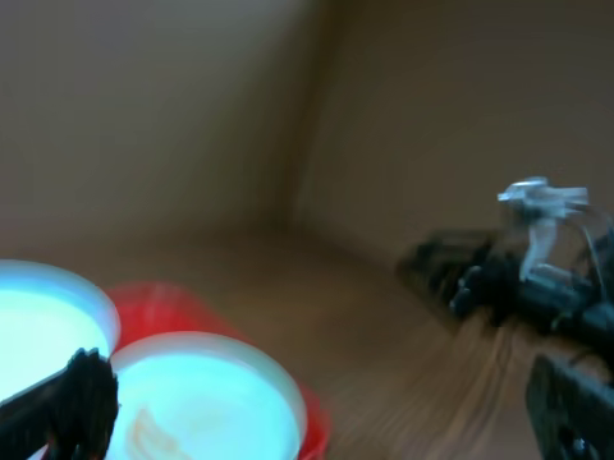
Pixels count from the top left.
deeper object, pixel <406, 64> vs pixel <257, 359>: pixel <406, 64>
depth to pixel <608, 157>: 0.73 metres
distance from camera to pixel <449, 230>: 0.89 metres
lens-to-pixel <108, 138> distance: 0.65 metres
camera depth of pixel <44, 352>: 0.38 metres
